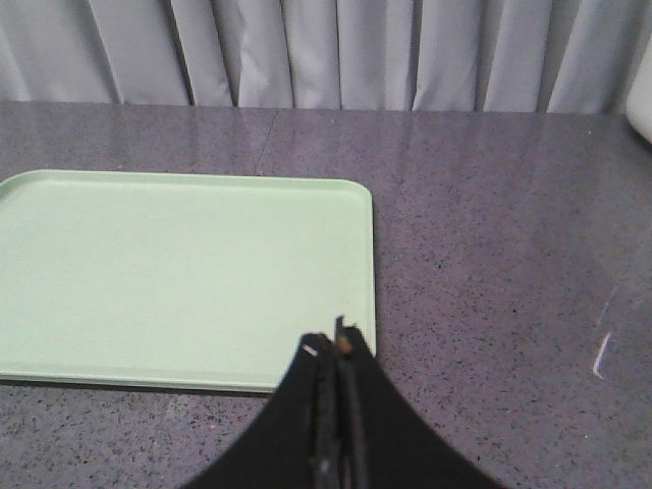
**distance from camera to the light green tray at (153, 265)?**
about 41.9 cm

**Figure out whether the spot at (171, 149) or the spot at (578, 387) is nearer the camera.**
the spot at (578, 387)

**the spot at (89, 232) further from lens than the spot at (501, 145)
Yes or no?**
no

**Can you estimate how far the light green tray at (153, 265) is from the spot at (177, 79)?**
about 39.4 cm

